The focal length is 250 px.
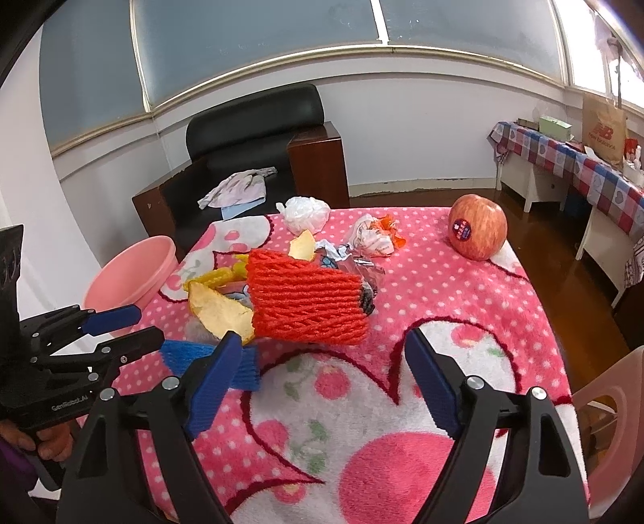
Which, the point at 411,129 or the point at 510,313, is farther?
the point at 411,129

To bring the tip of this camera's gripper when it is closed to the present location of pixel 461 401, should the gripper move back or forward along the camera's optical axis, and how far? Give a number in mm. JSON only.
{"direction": "back", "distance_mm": 68}

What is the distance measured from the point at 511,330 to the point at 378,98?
149.1 cm

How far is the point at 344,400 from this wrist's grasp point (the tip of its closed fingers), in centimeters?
8.8

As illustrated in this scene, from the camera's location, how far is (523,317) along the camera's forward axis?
7.26 inches

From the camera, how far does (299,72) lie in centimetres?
109.7

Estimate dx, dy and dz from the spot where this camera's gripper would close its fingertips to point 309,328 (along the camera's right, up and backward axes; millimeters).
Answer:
(-9, -2, -19)

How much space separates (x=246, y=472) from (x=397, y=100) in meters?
1.665

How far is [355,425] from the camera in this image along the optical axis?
15.9cm

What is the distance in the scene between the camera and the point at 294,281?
0.534 ft

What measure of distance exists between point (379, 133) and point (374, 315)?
4.775 ft

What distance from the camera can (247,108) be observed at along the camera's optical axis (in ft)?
3.697

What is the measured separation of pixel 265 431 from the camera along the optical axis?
0.162 metres

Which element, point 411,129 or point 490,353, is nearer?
point 490,353

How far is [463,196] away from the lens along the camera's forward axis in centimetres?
26.2

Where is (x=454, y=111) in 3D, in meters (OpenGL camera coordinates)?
(0.852, 0.996, -1.210)

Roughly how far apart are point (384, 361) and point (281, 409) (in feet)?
0.318

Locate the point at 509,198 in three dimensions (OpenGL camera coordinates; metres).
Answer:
(1.358, 0.492, -1.384)

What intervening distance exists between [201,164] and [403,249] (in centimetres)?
121.9

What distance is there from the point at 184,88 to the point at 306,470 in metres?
1.866

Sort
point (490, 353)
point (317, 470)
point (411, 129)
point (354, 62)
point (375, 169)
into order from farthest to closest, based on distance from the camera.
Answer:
point (375, 169), point (411, 129), point (354, 62), point (490, 353), point (317, 470)

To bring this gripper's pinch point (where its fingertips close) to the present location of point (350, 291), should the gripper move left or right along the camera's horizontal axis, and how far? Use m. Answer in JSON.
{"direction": "right", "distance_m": 0.020}

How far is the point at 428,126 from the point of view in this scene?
1.303 meters

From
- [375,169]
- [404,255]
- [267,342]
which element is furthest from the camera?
[375,169]

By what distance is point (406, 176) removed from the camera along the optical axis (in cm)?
154.2

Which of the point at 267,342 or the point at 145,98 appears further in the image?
the point at 145,98

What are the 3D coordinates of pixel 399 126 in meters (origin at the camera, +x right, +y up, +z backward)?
(0.476, 0.867, -1.327)
